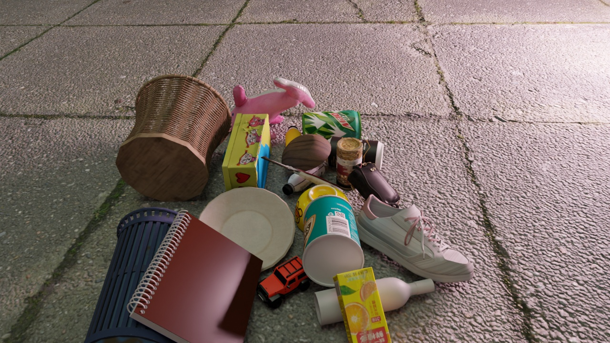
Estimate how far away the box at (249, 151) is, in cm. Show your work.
Edge pixels: (248, 114), (244, 186)
True span ≈ 16.3 cm
Span in pixels = √((248 − 244)² + (186 − 114)²) = 72 px
Focal length ≈ 440 px
Distance = focal length × true span / span in pixels = 440 × 16.3 / 72 = 99.6 cm
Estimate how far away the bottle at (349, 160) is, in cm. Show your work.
Edge pixels: (350, 137), (348, 190)
True span ≈ 11.6 cm
Span in pixels = √((350 − 348)² + (190 − 137)²) = 53 px
Distance = focal length × true span / span in pixels = 440 × 11.6 / 53 = 96.3 cm
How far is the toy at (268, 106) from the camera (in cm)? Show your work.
Edge pixels: (231, 117), (314, 101)
True span ≈ 21.8 cm
Span in pixels = √((314 − 231)² + (117 − 101)²) = 85 px
Distance = focal length × true span / span in pixels = 440 × 21.8 / 85 = 112.8 cm
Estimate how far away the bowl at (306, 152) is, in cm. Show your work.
Edge pixels: (282, 152), (330, 152)
True span ≈ 10.7 cm
Span in pixels = 330 − 282 = 48 px
Distance = focal length × true span / span in pixels = 440 × 10.7 / 48 = 98.1 cm
